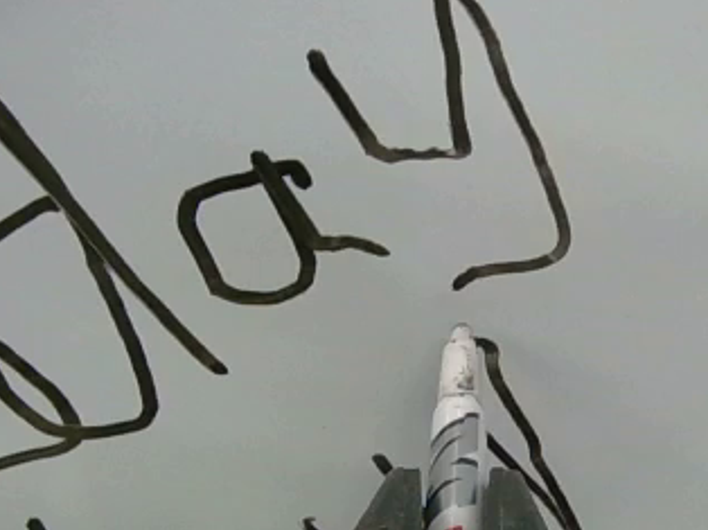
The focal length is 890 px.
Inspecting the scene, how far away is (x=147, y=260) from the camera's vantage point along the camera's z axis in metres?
0.19

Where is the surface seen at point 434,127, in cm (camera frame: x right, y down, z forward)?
(1.7, -2.7, 18.3)

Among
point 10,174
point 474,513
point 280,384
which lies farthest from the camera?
point 280,384

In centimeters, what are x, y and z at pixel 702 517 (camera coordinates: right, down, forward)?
(9.7, 7.0, 23.0)

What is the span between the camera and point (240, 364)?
0.650 ft

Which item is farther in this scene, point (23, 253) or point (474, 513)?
point (23, 253)

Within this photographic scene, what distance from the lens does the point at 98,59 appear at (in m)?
0.17

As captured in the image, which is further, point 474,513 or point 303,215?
point 303,215

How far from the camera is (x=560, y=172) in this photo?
0.19 m

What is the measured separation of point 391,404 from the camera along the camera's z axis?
0.21 m

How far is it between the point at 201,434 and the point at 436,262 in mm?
65

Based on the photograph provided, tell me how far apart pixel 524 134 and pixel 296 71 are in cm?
4.7

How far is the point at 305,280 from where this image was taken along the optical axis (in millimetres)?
192

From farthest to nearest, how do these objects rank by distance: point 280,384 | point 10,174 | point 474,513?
point 280,384, point 10,174, point 474,513

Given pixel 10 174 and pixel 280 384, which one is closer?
pixel 10 174

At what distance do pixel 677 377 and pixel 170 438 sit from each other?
122 mm

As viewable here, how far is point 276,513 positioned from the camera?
214mm

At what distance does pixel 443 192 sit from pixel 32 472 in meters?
0.11

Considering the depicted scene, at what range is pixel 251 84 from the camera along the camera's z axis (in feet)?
0.58

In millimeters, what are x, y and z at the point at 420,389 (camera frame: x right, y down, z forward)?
(16, 29, 205)

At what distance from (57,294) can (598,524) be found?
0.14 m

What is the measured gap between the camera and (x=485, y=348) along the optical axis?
0.666 feet

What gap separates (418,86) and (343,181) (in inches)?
0.94
